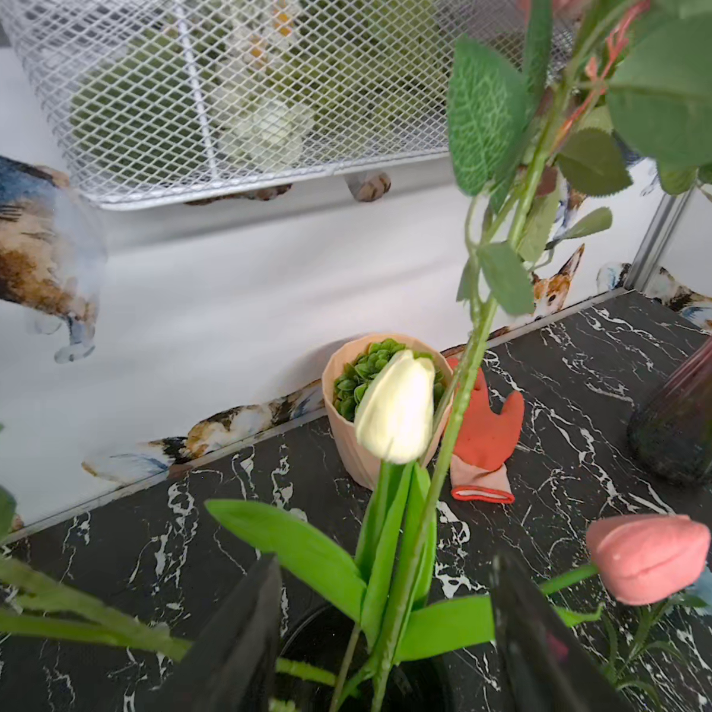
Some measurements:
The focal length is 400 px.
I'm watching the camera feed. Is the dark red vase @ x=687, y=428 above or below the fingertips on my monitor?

In the photo, the dark red vase @ x=687, y=428 is above the fingertips.

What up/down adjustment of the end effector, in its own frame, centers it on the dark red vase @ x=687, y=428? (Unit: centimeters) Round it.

Move 17 cm down.

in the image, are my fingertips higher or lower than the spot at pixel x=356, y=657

The fingertips are higher in the image.

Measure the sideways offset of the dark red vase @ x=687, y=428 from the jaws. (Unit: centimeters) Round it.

From here, 31 cm right.

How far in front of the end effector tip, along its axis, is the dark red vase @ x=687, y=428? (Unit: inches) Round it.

Roughly 11 in ahead of the tips.

